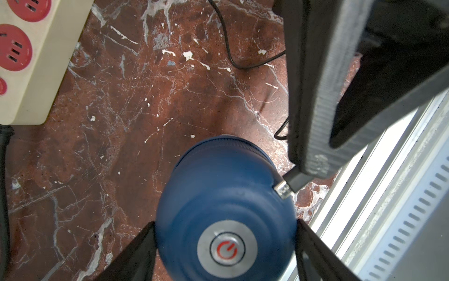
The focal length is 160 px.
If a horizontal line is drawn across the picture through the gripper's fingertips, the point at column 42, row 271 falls below it.
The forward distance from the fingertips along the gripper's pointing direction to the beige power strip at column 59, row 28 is 11.5 centimeters.
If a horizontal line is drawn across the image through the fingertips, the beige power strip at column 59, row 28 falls above it.
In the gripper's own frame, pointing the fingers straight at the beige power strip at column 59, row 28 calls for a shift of 15.4 centimeters left and 10.9 centimeters up.
